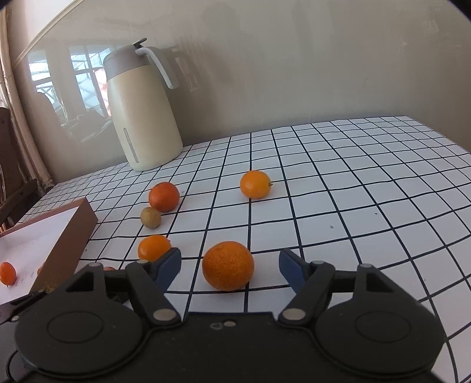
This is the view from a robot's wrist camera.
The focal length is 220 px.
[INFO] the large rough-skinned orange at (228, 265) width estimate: 4 centimetres
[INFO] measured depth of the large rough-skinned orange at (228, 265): 15 centimetres
